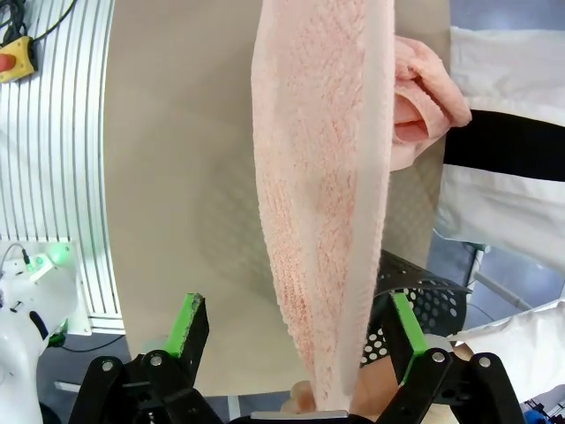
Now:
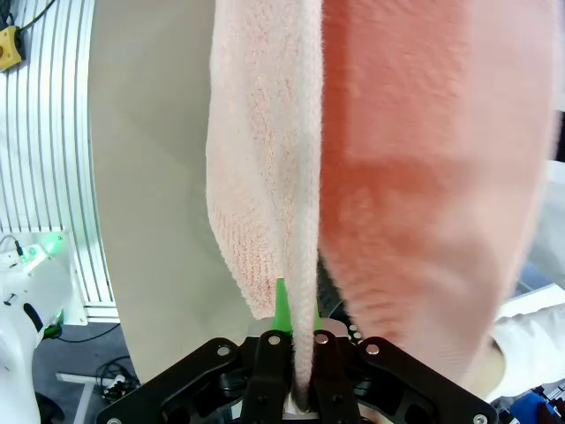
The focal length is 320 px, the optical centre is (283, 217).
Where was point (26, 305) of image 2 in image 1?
[32, 313]
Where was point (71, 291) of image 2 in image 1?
[76, 302]
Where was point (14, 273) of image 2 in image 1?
[20, 281]
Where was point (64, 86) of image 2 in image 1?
[76, 99]
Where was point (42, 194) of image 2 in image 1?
[51, 205]
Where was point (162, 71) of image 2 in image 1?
[175, 91]
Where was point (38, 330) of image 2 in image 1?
[43, 338]
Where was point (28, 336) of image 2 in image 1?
[33, 344]
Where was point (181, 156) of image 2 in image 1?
[191, 175]
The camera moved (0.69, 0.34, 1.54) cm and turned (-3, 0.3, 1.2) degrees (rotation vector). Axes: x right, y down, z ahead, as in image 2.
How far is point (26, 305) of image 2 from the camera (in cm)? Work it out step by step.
In image 1: (32, 313)
Lens distortion: too large to triangulate
Depth ≈ 42.3 cm
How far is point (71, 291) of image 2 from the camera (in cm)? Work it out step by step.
In image 1: (76, 302)
Lens distortion: too large to triangulate
Depth ≈ 59.4 cm
